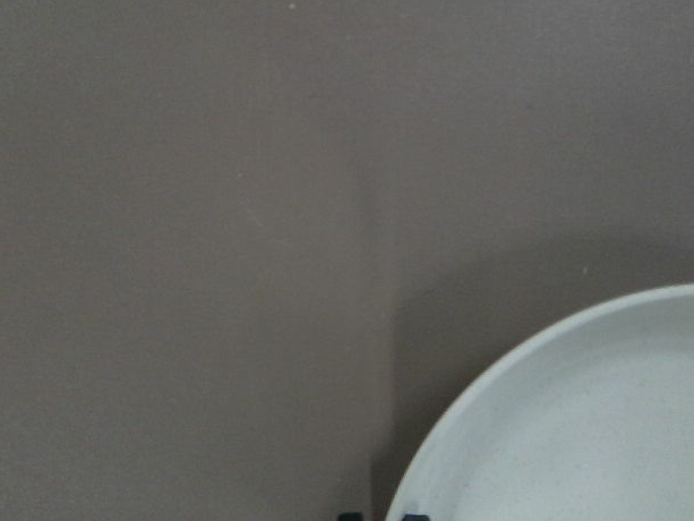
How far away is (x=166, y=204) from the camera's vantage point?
159mm

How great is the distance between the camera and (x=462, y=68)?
165 millimetres

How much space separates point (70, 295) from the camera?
158mm

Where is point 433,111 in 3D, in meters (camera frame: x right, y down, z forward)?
(0.027, -0.046, 0.164)

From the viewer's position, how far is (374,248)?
16.3 centimetres

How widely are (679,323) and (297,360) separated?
4.55 inches

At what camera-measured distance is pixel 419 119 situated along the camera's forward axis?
0.164 metres

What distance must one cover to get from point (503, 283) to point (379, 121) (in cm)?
6.4

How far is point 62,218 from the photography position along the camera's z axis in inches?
6.20

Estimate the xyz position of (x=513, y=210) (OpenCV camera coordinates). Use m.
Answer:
(0.052, -0.016, 0.166)

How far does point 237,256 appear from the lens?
16.1 cm

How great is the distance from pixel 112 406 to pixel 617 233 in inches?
6.54

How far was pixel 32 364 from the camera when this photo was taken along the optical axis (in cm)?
15.7

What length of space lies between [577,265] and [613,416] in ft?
0.156

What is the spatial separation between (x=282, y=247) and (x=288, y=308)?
0.74 inches

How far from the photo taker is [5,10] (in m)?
0.156

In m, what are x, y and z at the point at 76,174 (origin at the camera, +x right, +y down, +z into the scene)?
(-0.081, -0.026, 0.157)

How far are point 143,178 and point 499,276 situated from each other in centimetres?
11.4
